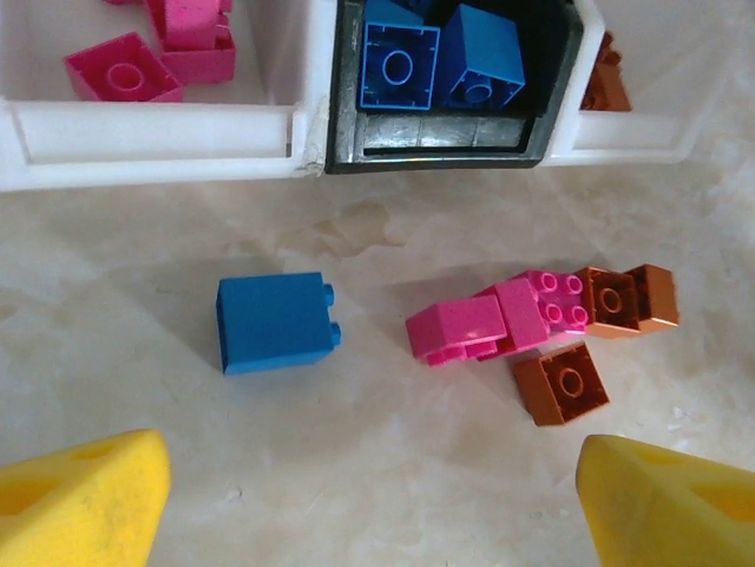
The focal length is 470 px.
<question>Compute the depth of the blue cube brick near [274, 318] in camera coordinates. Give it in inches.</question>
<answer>~6.6 in</answer>
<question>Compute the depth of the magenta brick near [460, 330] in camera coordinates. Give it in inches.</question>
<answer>~7.6 in</answer>
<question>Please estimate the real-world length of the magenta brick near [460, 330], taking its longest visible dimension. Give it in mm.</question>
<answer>~42 mm</answer>
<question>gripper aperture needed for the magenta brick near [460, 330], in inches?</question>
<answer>~1.0 in</answer>
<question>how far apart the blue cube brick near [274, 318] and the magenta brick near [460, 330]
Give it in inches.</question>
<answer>~3.0 in</answer>
